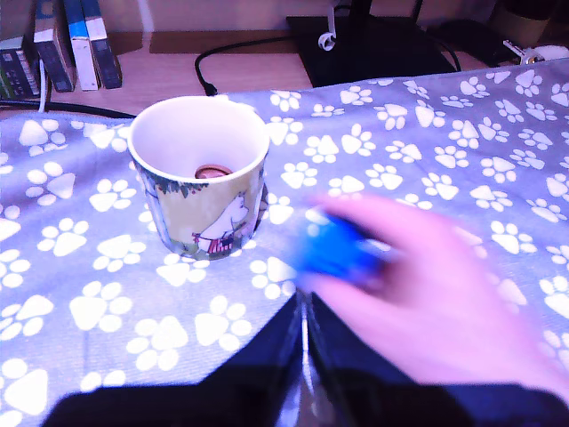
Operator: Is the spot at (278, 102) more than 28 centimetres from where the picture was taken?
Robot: Yes
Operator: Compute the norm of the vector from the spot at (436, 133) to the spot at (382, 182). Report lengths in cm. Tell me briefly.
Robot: Looks like 9.5 centimetres.
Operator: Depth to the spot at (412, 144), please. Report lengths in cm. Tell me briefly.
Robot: Maybe 38.4 centimetres.
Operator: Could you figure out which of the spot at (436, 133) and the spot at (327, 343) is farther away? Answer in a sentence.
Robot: That would be the spot at (436, 133).
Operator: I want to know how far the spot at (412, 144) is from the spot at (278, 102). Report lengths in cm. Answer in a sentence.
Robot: It's about 13.4 centimetres.
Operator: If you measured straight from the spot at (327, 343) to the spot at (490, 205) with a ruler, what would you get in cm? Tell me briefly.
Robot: Roughly 29.3 centimetres in a straight line.
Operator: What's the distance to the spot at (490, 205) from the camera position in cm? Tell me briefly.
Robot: About 33.5 centimetres.
